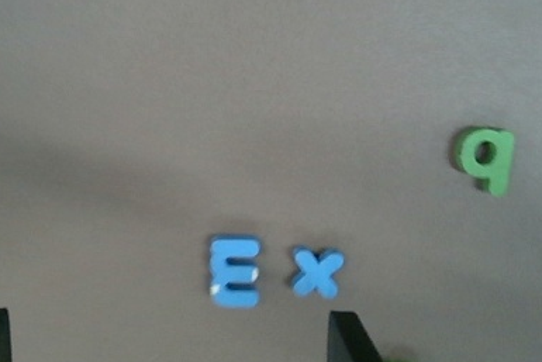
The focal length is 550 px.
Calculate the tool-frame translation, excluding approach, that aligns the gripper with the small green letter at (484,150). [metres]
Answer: Shift 0.147 metres to the right and 0.046 metres up.
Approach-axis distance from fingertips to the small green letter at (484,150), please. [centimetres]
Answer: Around 10.4 centimetres forward.
